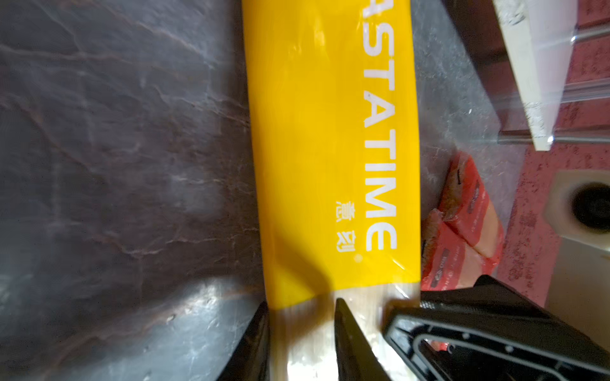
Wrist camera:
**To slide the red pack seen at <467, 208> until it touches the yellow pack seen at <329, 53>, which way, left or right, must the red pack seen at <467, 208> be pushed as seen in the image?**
Left.

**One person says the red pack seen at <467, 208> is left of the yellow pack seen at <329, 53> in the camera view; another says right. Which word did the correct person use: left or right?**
Right.

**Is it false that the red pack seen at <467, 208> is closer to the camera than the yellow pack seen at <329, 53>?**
Yes.

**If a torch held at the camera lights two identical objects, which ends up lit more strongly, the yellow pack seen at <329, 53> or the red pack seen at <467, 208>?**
The yellow pack.

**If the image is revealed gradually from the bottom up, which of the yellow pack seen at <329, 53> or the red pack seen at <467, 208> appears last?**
The yellow pack.

